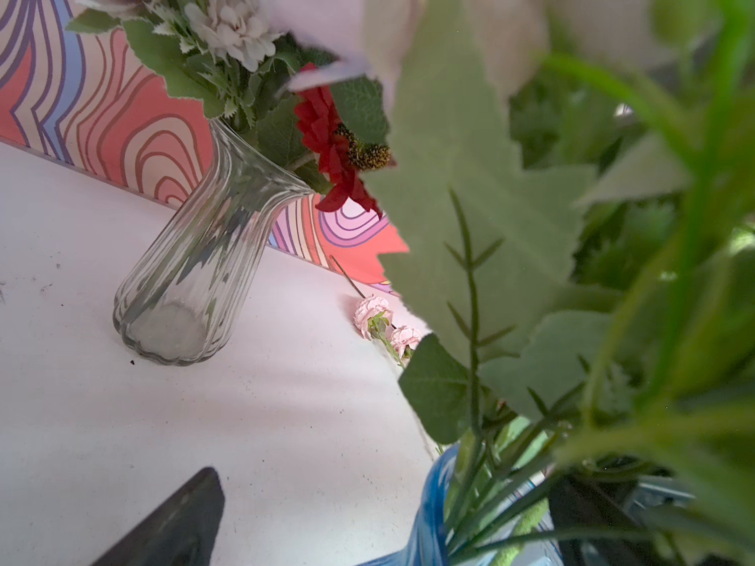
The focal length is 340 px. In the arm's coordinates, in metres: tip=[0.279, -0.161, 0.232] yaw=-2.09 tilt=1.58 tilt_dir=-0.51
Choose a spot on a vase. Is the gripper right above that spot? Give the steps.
Vase: at (179, 298)
Going straight down, the gripper lands at: (384, 487)
Error right in the image ~ -0.110 m
Error up in the image ~ 0.196 m
Image right, in the arm's axes = (cos(yaw), sin(yaw)) = (cos(-2.09), sin(-2.09)) = (-0.496, -0.868)
Image up, in the arm's axes = (-sin(yaw), cos(yaw)) = (0.868, -0.496)
Move = error right * image right + error up * image up = -0.110 * (-0.496, -0.868) + 0.196 * (0.868, -0.496) = (0.225, -0.002) m
Target = tip + move = (0.279, -0.161) + (0.225, -0.002) = (0.504, -0.163) m
Distance to move = sqrt(0.225**2 + (-0.002)**2) = 0.225 m
Lined up (within 0.02 m)? 0.225 >= 0.02, so no
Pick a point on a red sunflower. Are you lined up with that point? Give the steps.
Red sunflower: at (320, 122)
Going straight down, the gripper lands at: (384, 487)
Error right in the image ~ -0.080 m
Error up in the image ~ 0.119 m
Image right, in the arm's axes = (cos(yaw), sin(yaw)) = (cos(-2.09), sin(-2.09)) = (-0.496, -0.868)
Image up, in the arm's axes = (-sin(yaw), cos(yaw)) = (0.868, -0.496)
Move = error right * image right + error up * image up = -0.080 * (-0.496, -0.868) + 0.119 * (0.868, -0.496) = (0.143, 0.010) m
Target = tip + move = (0.279, -0.161) + (0.143, 0.010) = (0.422, -0.151) m
Distance to move = sqrt(0.143**2 + 0.010**2) = 0.143 m
Lined up (within 0.02 m)? 0.143 >= 0.02, so no
